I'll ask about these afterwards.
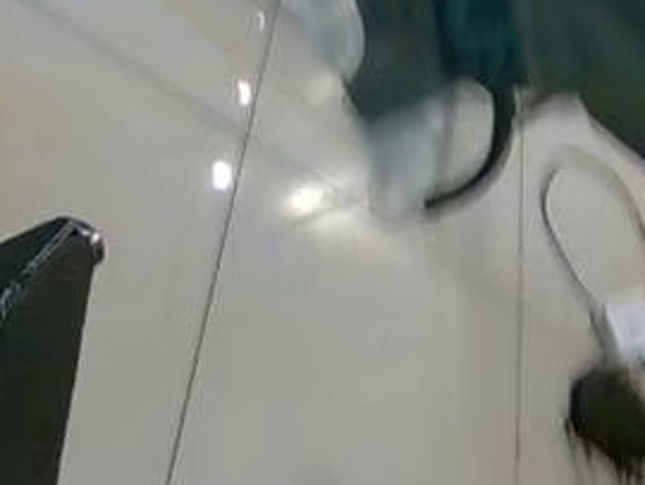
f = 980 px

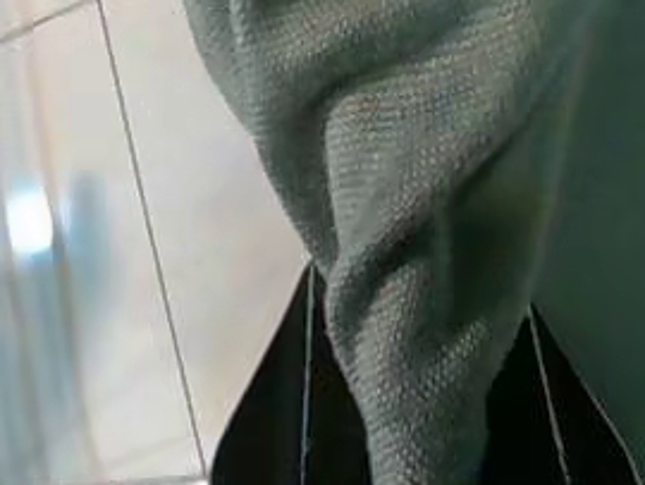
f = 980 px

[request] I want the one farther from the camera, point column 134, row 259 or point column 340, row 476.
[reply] I think point column 134, row 259.
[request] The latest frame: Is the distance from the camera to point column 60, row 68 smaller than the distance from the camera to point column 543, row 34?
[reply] no
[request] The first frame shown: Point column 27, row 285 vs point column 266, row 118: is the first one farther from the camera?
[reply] no
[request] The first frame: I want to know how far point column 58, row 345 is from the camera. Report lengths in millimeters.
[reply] It's 100mm away.
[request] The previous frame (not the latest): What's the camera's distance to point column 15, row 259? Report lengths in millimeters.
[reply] About 100mm from the camera.
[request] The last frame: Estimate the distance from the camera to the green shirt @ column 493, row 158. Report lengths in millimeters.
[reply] 71mm, roughly.
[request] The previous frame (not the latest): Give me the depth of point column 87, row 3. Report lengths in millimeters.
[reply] It's about 1012mm away.
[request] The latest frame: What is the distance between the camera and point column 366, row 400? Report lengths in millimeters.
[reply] Around 71mm.
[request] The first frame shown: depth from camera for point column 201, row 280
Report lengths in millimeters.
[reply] That's 1032mm.
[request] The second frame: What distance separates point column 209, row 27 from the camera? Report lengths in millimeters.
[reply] Somewhere near 81mm.
